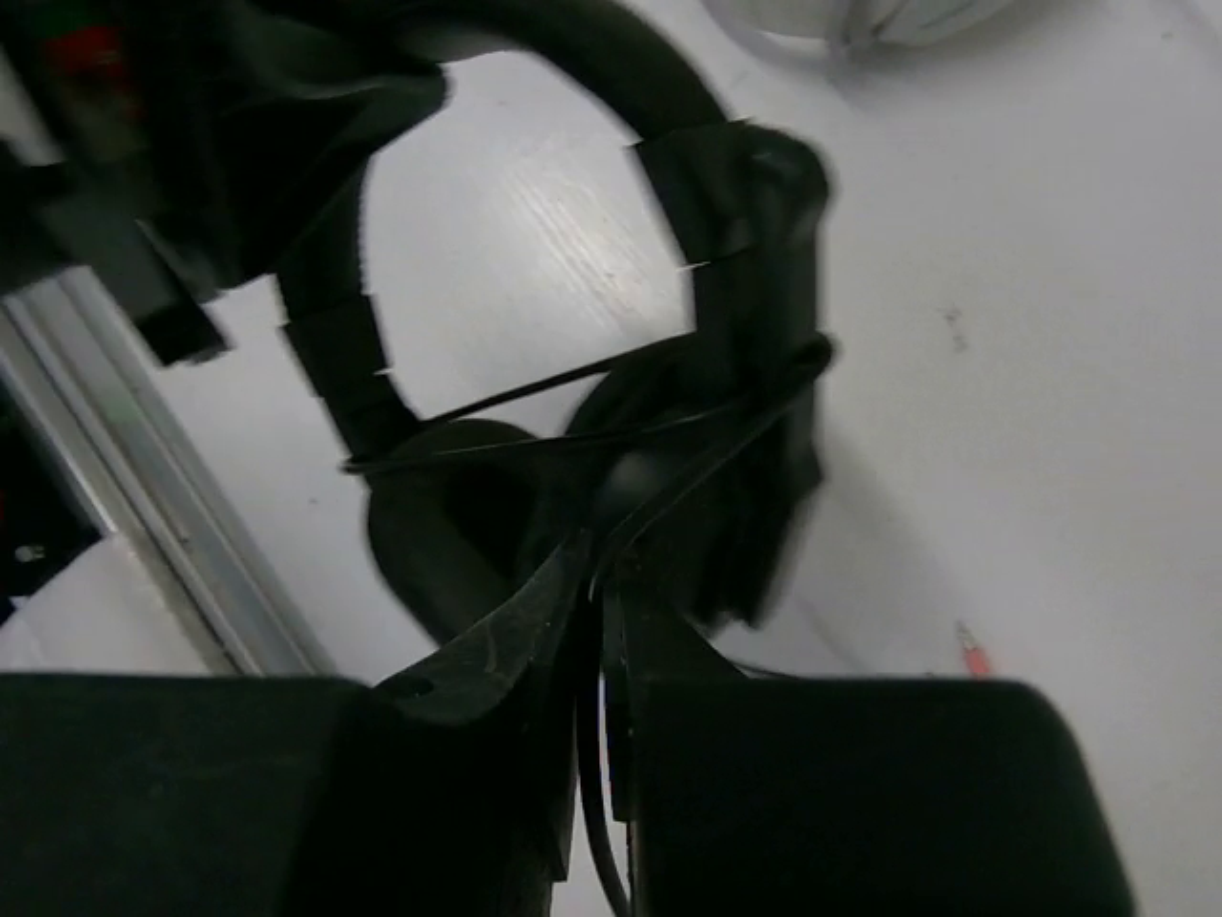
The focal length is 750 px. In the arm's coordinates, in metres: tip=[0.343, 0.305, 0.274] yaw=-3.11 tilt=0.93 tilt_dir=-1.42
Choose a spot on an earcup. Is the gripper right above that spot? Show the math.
Earcup: at (443, 526)
Going straight down, the gripper lands at: (694, 513)
Error right in the picture ~ -0.055 m
Error up in the picture ~ 0.002 m
Picture right, in the arm's axes = (cos(yaw), sin(yaw)) = (cos(-3.11), sin(-3.11)) = (-1.000, -0.032)
Picture up, in the arm's axes = (-sin(yaw), cos(yaw)) = (0.032, -1.000)
Move = error right * picture right + error up * picture up = -0.055 * (-1.000, -0.032) + 0.002 * (0.032, -1.000) = (0.055, 0.000) m
Target = tip + move = (0.343, 0.305) + (0.055, 0.000) = (0.398, 0.305) m
Length of the move = sqrt(0.055**2 + 0.000**2) = 0.055 m
Lined up (within 0.02 m)? 0.055 >= 0.02, so no
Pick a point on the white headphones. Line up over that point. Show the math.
White headphones: at (850, 29)
Going straight down, the gripper lands at: (694, 513)
Error right in the picture ~ 0.076 m
Error up in the picture ~ 0.228 m
Picture right, in the arm's axes = (cos(yaw), sin(yaw)) = (cos(-3.11), sin(-3.11)) = (-1.000, -0.032)
Picture up, in the arm's axes = (-sin(yaw), cos(yaw)) = (0.032, -1.000)
Move = error right * picture right + error up * picture up = 0.076 * (-1.000, -0.032) + 0.228 * (0.032, -1.000) = (-0.069, -0.230) m
Target = tip + move = (0.343, 0.305) + (-0.069, -0.230) = (0.274, 0.075) m
Length of the move = sqrt((-0.069)**2 + (-0.230)**2) = 0.240 m
Lined up already (within 0.02 m)? 0.240 >= 0.02, so no
